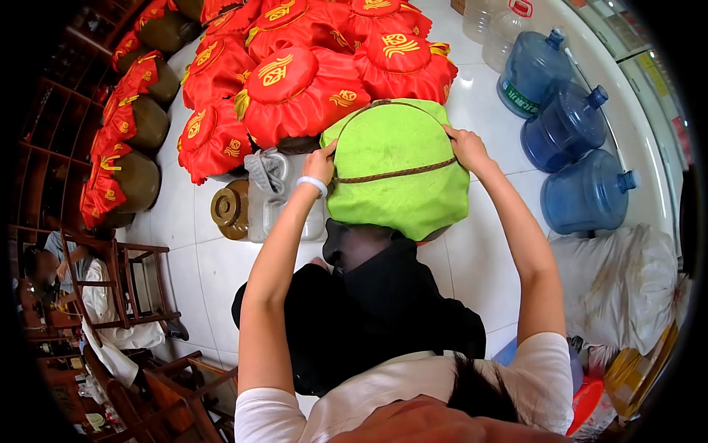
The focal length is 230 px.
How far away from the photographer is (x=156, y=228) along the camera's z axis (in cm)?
104.0

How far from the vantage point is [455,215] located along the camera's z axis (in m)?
0.427

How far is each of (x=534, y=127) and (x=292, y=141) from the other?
2.808 feet

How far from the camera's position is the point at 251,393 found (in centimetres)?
17.9

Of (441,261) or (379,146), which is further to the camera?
(441,261)

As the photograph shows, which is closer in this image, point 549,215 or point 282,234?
point 282,234

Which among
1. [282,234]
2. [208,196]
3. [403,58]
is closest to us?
[282,234]

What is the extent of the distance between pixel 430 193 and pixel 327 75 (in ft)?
1.219

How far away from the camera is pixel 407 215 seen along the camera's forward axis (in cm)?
41.4

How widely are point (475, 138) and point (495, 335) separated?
2.384 feet

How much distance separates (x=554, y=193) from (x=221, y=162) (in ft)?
3.950

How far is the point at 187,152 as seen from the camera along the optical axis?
25.00 inches

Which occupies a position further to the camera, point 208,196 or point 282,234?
point 208,196

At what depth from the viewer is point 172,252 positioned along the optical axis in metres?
0.994

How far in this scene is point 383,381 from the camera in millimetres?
245

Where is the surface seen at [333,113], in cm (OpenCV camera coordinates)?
(-4.7, -26.6, 51.3)

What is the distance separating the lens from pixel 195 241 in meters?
0.973

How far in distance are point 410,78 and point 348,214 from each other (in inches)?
15.55

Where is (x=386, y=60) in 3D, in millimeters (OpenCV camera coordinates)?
(90, -420, 481)

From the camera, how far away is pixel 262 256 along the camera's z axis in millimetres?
321

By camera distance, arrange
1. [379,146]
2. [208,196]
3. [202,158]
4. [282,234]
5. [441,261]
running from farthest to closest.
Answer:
[208,196] → [441,261] → [202,158] → [379,146] → [282,234]

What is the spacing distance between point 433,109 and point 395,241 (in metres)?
0.320

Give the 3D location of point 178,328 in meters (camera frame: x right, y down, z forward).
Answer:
(-0.982, 0.608, 0.889)
